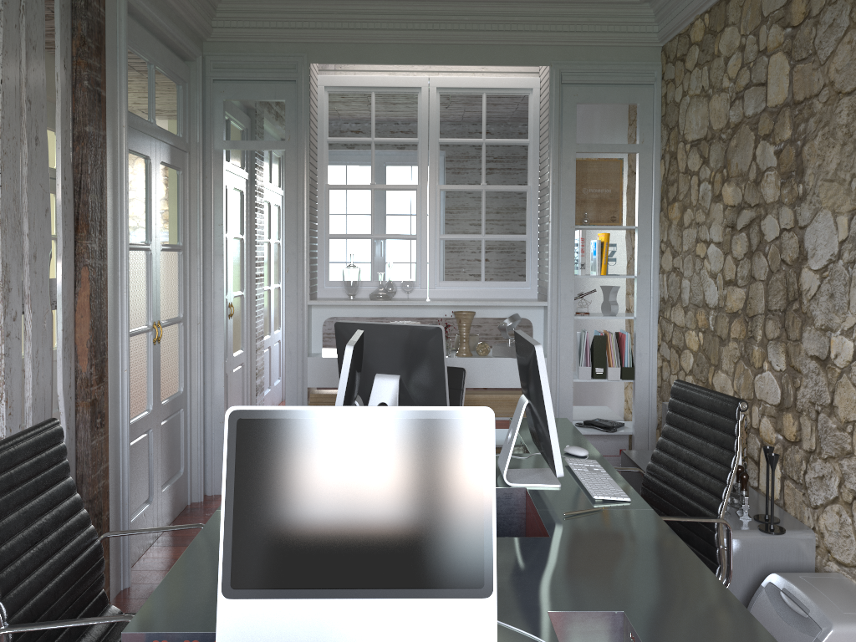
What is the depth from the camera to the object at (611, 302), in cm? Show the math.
Edges: (609, 285), (608, 316)
Real span parallel to the image plane ≈ 19.6 cm
Apparent span = √((609 - 608)² + (316 - 285)²) = 31 px
Focal length ≈ 740 px
Depth = focal length · real span / apparent span = 740 · 19.6 / 31 = 467.9 cm
